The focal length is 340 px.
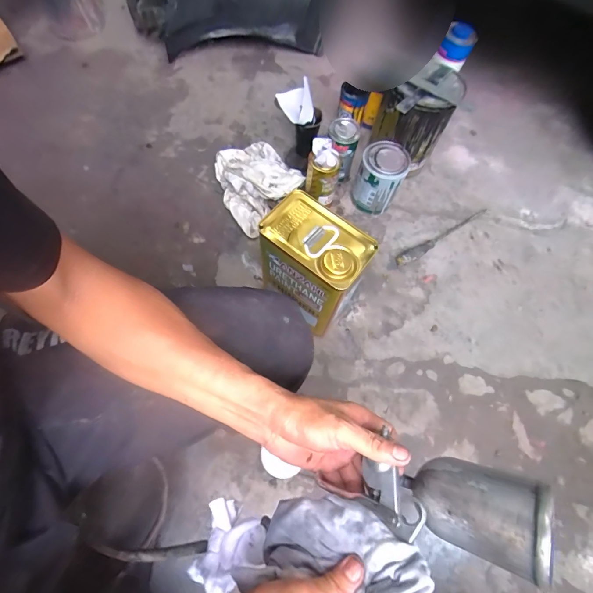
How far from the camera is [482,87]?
1039 mm

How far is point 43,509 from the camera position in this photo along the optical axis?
0.336 metres

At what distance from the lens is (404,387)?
686 mm

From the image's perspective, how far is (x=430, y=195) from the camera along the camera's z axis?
0.864m

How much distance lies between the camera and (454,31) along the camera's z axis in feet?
2.585

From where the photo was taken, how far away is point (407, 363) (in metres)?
0.691

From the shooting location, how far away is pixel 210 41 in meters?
1.038

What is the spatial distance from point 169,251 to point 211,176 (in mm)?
234

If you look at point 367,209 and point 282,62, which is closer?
point 367,209

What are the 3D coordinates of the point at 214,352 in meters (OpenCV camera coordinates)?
(-0.083, 0.057, 0.343)

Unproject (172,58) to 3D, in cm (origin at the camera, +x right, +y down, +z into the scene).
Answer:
(-38.0, -72.7, 103.0)

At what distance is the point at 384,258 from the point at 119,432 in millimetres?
618

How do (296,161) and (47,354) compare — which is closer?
(47,354)

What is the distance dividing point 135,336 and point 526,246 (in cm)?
87.9

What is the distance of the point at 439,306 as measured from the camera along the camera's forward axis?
0.748 meters

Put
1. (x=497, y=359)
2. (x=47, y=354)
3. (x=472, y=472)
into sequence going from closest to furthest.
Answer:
(x=472, y=472) < (x=47, y=354) < (x=497, y=359)

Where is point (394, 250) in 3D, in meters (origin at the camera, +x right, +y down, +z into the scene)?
(0.232, -0.109, 0.795)

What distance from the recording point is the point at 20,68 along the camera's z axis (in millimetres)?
1049

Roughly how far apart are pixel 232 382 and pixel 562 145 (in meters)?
1.098

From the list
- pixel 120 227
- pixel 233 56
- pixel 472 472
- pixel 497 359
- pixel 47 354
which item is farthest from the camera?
pixel 233 56

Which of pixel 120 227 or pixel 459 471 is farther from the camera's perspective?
pixel 120 227

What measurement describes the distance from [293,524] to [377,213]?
684 mm

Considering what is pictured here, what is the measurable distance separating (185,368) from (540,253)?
86.2cm
